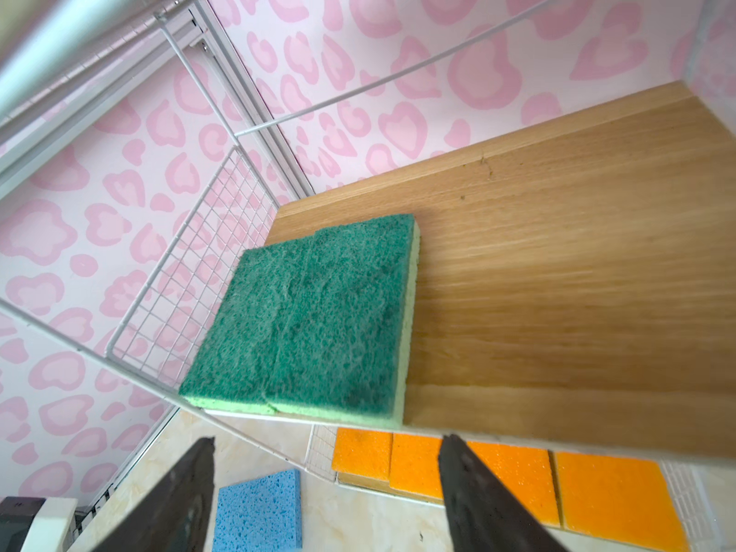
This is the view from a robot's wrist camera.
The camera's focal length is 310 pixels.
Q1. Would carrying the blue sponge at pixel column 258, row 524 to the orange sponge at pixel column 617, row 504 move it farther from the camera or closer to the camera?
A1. Closer

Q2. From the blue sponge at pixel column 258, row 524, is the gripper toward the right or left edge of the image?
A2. Right

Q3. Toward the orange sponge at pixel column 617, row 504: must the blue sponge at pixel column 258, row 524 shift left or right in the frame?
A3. Right

